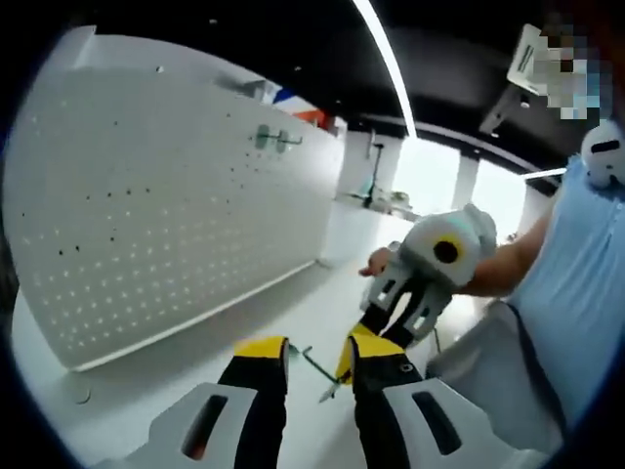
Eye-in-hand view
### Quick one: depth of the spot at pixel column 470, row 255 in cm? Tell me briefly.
13.6 cm, roughly.

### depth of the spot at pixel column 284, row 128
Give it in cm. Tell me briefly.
Close to 33.5 cm.

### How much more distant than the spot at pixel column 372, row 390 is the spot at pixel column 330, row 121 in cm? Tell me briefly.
By about 430.1 cm.

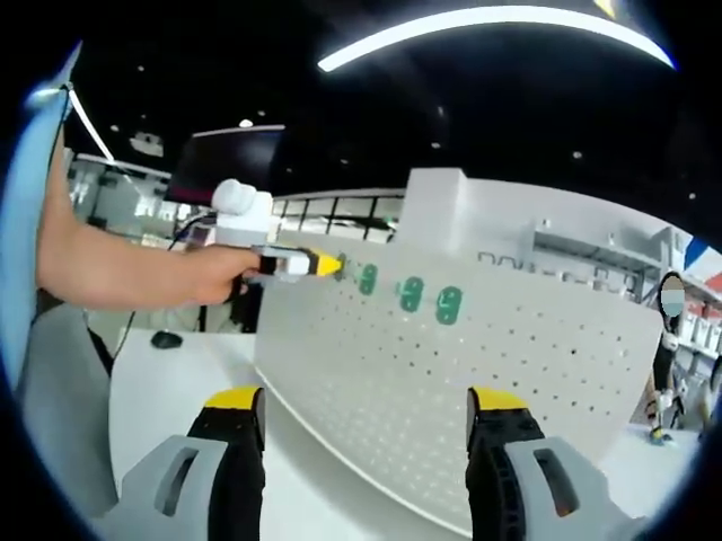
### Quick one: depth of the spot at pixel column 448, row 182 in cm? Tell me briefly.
264.0 cm, roughly.

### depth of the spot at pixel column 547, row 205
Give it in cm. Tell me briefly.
Close to 200.7 cm.

